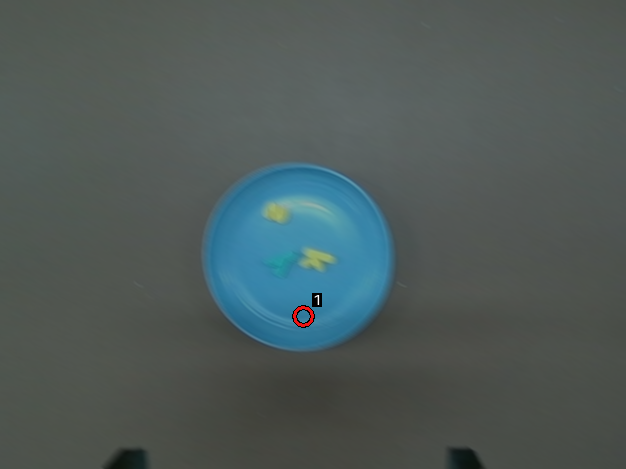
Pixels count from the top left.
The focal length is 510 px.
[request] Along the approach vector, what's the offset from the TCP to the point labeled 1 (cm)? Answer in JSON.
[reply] {"value_cm": 39}
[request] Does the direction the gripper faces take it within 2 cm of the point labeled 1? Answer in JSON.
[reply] {"value": false}
